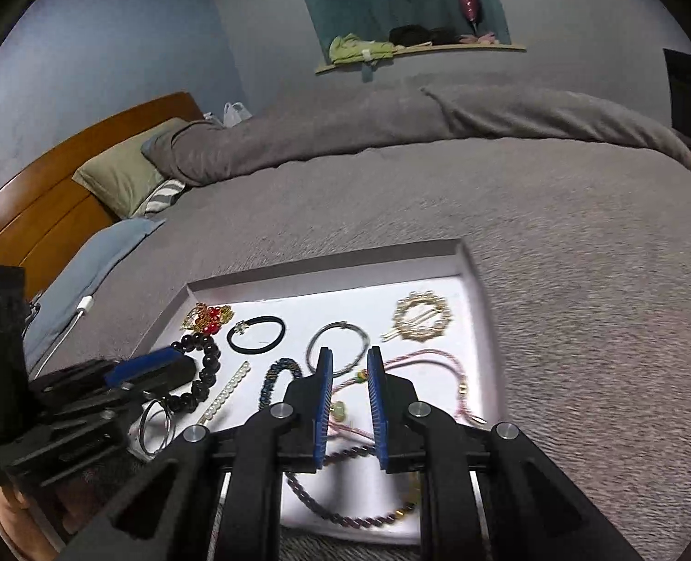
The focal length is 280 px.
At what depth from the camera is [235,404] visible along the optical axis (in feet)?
0.60

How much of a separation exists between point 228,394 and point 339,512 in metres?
0.12

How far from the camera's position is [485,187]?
327 millimetres

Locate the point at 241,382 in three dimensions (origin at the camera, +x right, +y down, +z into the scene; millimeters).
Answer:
(-80, 78, 198)

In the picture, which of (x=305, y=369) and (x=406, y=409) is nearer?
(x=406, y=409)

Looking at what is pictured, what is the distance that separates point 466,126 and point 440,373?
0.57 metres

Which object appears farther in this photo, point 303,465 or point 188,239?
point 188,239

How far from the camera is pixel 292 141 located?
698 millimetres

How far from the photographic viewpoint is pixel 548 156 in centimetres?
36.4

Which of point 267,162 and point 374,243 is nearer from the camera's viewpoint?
point 374,243

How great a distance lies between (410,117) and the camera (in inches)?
22.17

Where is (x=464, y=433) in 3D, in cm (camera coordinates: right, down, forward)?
(3.4, 4.3, 6.7)

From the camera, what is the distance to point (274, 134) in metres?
0.73

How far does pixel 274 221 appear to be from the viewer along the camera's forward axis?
1.405 feet

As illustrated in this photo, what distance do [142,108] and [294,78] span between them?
1.24 metres

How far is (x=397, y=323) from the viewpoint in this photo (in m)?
0.20

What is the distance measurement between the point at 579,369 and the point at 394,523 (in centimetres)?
13.3
